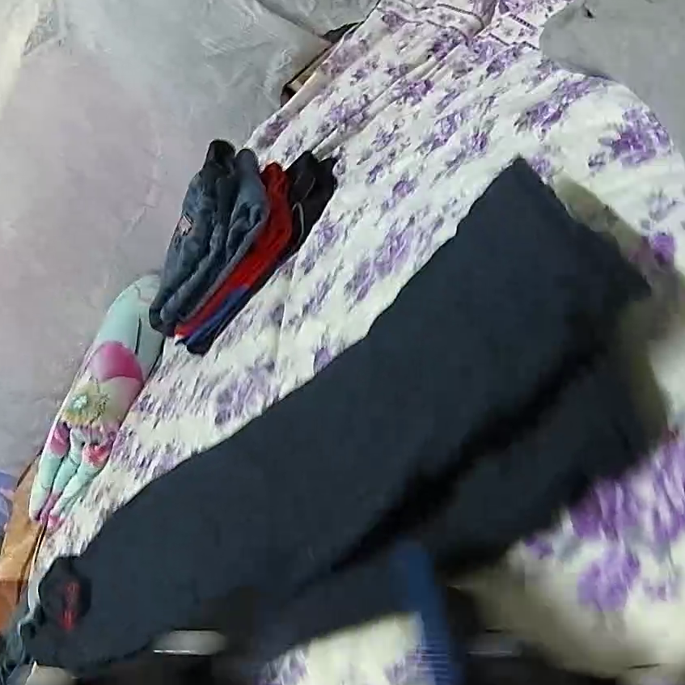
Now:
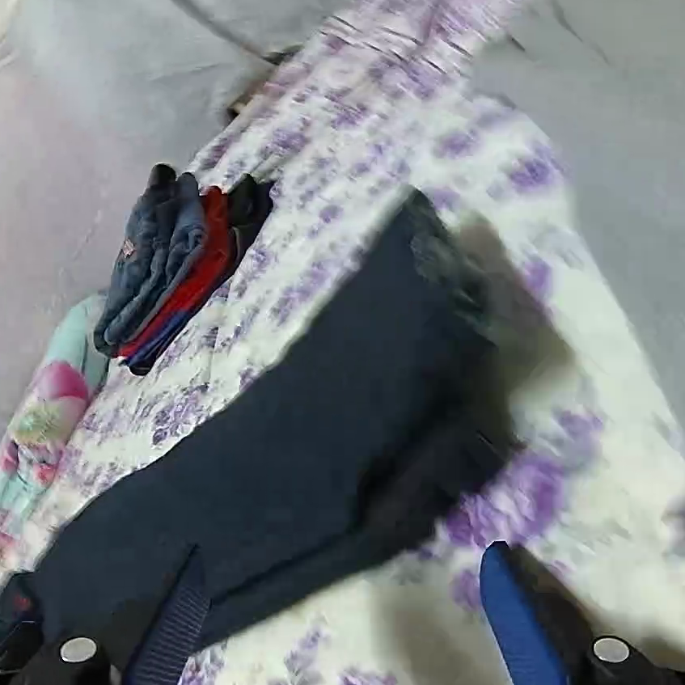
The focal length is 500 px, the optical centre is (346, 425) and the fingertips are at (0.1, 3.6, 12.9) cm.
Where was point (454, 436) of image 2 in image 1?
[585, 415]
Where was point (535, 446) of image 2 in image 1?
out of view
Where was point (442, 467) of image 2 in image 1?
[576, 449]
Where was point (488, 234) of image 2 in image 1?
[594, 206]
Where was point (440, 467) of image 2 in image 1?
[572, 449]
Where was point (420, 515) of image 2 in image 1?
[544, 502]
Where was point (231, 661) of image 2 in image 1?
[315, 667]
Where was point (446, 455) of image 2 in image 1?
[577, 436]
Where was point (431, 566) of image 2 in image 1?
[551, 561]
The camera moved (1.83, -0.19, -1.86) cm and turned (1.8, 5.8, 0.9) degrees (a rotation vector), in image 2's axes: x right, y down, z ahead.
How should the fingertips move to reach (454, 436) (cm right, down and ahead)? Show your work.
Same point in image 1: (585, 415)
Lens distortion: too large to triangulate
Depth ~ 12.7 cm
Right of the camera = (x - centre x) * depth / focal length = (454 - 346) * 12.7 / 500 = 2.7 cm
Down from the camera = (y - centre y) * depth / focal length = (436 - 425) * 12.7 / 500 = 0.3 cm
From the fingertips = (right, down, depth) - fingertips = (2.7, 0.3, 12.7) - (0.1, 3.6, 12.9) = (2.6, -3.3, -0.2) cm
Between the fingers? no
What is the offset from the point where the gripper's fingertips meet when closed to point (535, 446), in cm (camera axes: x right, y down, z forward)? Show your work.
Same point in image 1: out of view, so can't triangulate
Depth ~ 11.9 cm
Right of the camera ~ 4.8 cm
Down from the camera ~ 0.5 cm
From the fingertips = (right, down, depth) - fingertips = (4.8, 0.5, 11.9) - (0.1, 3.6, 12.9) = (4.7, -3.1, -1.0) cm
Between the fingers? no
